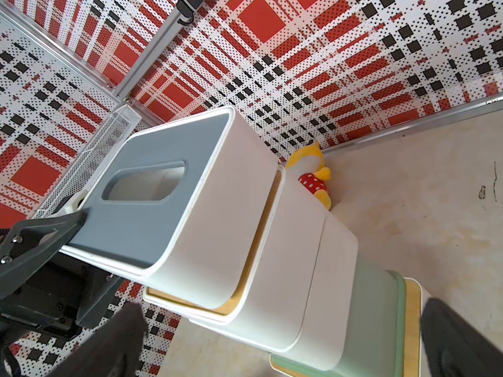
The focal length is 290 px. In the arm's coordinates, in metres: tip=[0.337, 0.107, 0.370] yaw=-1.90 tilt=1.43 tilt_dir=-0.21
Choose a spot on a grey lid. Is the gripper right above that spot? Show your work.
Grey lid: pixel (174, 209)
Spot straight below the gripper: below the picture
Gap right in the picture ≈ -0.070 m
Gap up in the picture ≈ 0.079 m
Picture right, in the arm's axes = (cos(yaw), sin(yaw)) = (cos(-1.90), sin(-1.90)) = (-0.323, -0.946)
Picture up, in the arm's axes = (-sin(yaw), cos(yaw)) = (0.946, -0.323)
Move = gap right × picture right + gap up × picture up = -0.070 × (-0.323, -0.946) + 0.079 × (0.946, -0.323) = (0.097, 0.041) m
New position = tip + move = (0.337, 0.107) + (0.097, 0.041) = (0.434, 0.148) m
Distance to move = √(0.097² + 0.041²) = 0.105 m
Lined up (within 0.02 m)? 0.105 ≥ 0.02, so no
